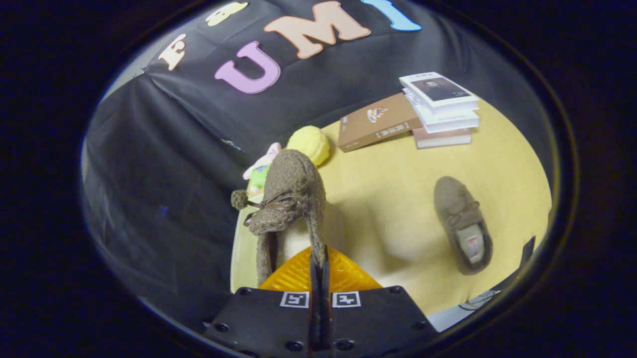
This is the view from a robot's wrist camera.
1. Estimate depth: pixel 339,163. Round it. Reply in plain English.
The depth of pixel 339,163 is 53 cm.
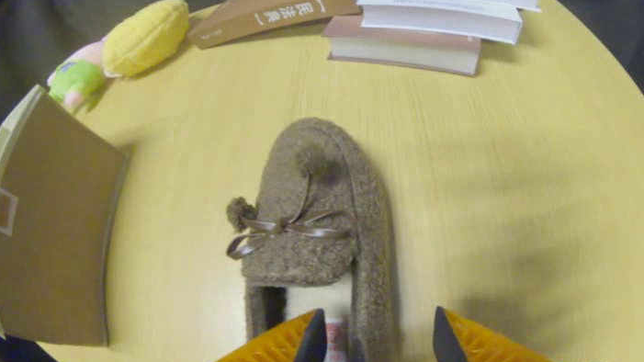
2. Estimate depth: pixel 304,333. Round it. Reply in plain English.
The depth of pixel 304,333 is 12 cm.
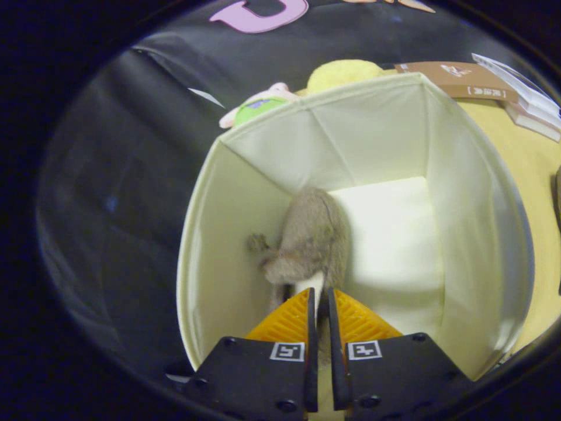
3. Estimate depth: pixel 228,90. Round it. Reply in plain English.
The depth of pixel 228,90 is 67 cm.
